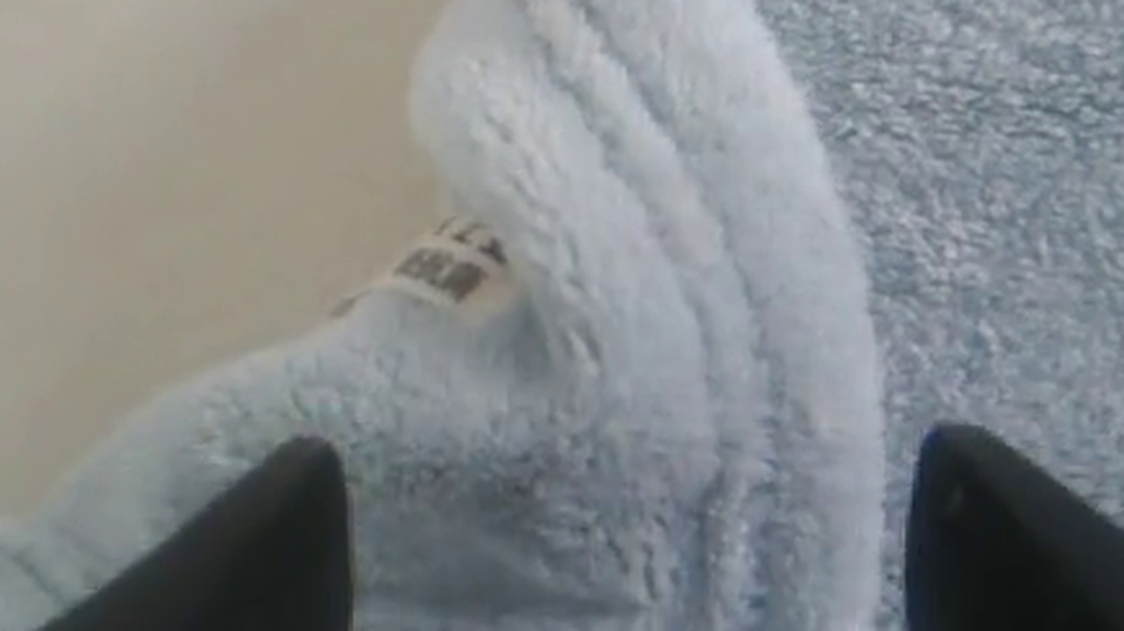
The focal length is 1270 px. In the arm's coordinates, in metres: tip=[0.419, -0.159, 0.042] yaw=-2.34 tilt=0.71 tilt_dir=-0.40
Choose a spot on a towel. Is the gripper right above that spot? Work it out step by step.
Towel: pixel (919, 55)
Spot straight below the gripper: (750, 595)
Error right in the picture ≈ 0.025 m
Error up in the picture ≈ 0.080 m
Picture right, in the arm's axes = (cos(yaw), sin(yaw)) = (cos(-2.34), sin(-2.34)) = (-0.696, -0.718)
Picture up, in the arm's axes = (-sin(yaw), cos(yaw)) = (0.718, -0.696)
Move = error right × picture right + error up × picture up = 0.025 × (-0.696, -0.718) + 0.080 × (0.718, -0.696) = (0.040, -0.074) m
Target = tip + move = (0.419, -0.159) + (0.040, -0.074) = (0.459, -0.233) m
Length of the move = √(0.040² + (-0.074)²) = 0.084 m
Lined up (within 0.02 m)? 0.084 ≥ 0.02, so no
